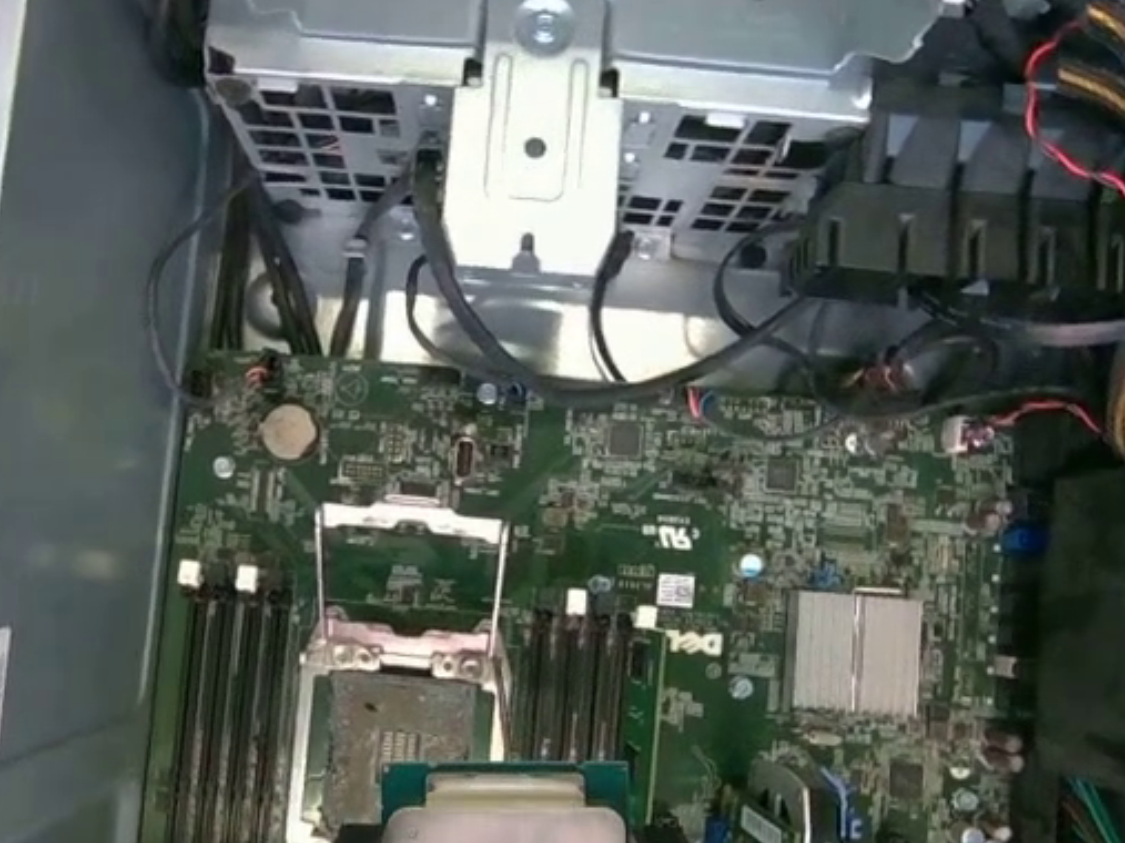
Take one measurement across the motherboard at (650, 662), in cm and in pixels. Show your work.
True size ≈ 30.5 cm
Edges: (160, 650), (1003, 672)
Size in pixels = sqrt((1003 - 160)^2 + (672 - 650)^2) = 843 px
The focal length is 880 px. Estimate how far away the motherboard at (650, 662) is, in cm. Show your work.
Depth = focal length * true size / size in pixels = 880 * 30.5 / 843 = 31.8 cm
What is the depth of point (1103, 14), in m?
0.235
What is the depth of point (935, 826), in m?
0.312
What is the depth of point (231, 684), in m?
0.318
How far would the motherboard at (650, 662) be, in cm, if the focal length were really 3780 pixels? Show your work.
Depth = focal length * true size / size in pixels = 3780 * 30.5 / 843 = 136.8 cm
